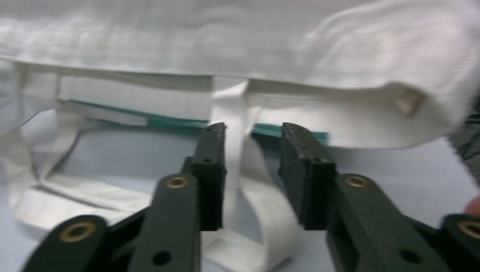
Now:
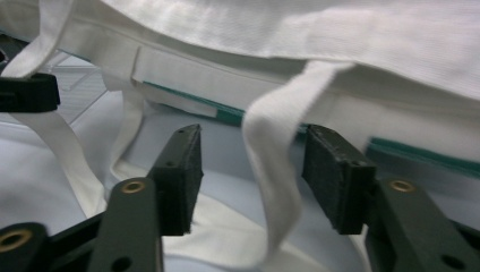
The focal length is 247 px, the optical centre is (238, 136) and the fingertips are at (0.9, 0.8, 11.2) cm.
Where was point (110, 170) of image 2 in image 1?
[41, 181]
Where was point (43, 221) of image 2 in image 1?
out of view
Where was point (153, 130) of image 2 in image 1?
[89, 143]
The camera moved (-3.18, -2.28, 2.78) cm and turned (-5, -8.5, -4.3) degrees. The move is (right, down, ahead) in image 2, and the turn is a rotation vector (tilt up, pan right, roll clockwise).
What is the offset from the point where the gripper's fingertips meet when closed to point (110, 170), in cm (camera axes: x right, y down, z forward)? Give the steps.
Same point in image 1: (41, 181)
Lens distortion: small
Corrected for the turn = (41, 181) rotated by (5, 8.5, 4.3) degrees = (95, 144)
Disparity in y = 144 − 170 = -26 px
Pixels from centre = 144 − 136 = 8 px
Depth = (focal length × move down − pixels from centre × move ahead) ÷ disparity = (247 × (-2.28) − 8 × 2.78) ÷ (-26) = (-563.16 − 22.24) ÷ (-26) = -585.4 ÷ (-26) = 22.5 cm
Right of the camera = (x − centre x) × depth ÷ focal length = (110 − 238) × 22.5 ÷ 247 = -11.7 cm
Down from the camera = (y − centre y) × depth ÷ focal length = (170 − 136) × 22.5 ÷ 247 = 3.1 cm
From the fingertips = (right, down, depth) − fingertips = (-11.7, 3.1, 22.5) − (0.9, 0.8, 11.2) = (-12.6, 2.3, 11.3) cm
Would the fingertips close on that exact spot? no
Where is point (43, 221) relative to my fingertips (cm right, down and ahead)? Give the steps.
Same point in image 1: out of view, so can't triangulate
Depth ≈ 21.4 cm
Right of the camera ≈ -17.1 cm
Down from the camera ≈ 7.5 cm
From the fingertips = (right, down, depth) − fingertips = (-17.1, 7.5, 21.4) − (0.9, 0.8, 11.2) = (-18.0, 6.7, 10.2) cm
Would the fingertips close on that exact spot? no
